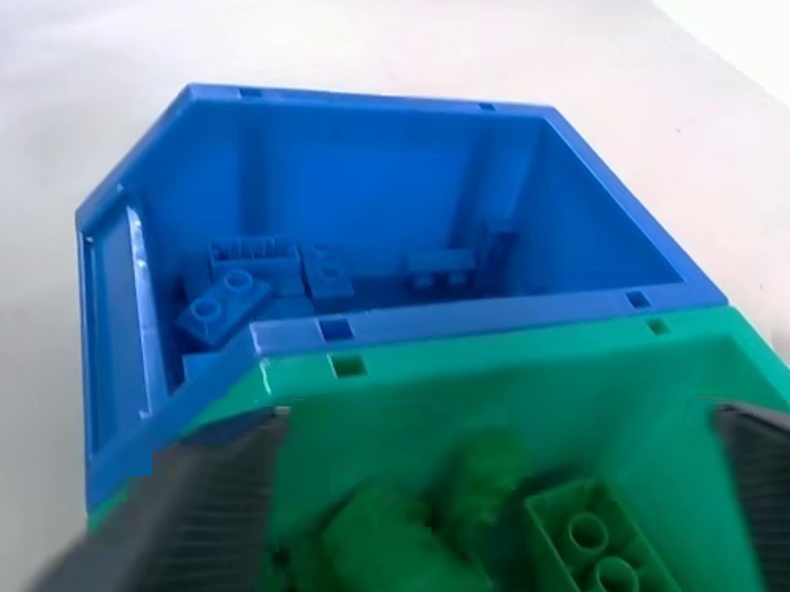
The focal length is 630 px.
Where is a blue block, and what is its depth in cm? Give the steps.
Location: (233, 302)
Edge pixels: (190, 337), (258, 279)
Apparent size = √((258 - 190)² + (337 - 279)²) = 89 px
Physical size ≈ 2.9 cm
Depth = focal length × physical size / apparent size = 630 × 2.9 / 89 = 20.5 cm
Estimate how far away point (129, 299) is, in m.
0.172
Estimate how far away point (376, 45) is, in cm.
47.5
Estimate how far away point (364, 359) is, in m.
0.137
